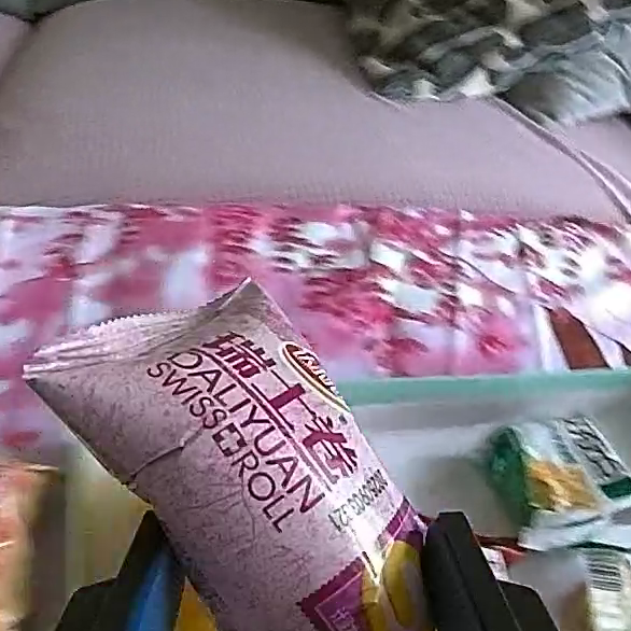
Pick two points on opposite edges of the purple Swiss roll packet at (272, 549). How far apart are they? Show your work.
Actual size: about 3.8 cm
Edge pixels: (201, 600), (384, 469)
Apparent size = sqrt((384 - 201)^2 + (600 - 469)^2) = 225 px
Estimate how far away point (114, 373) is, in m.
0.103
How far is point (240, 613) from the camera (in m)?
0.100
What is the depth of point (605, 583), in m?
0.226
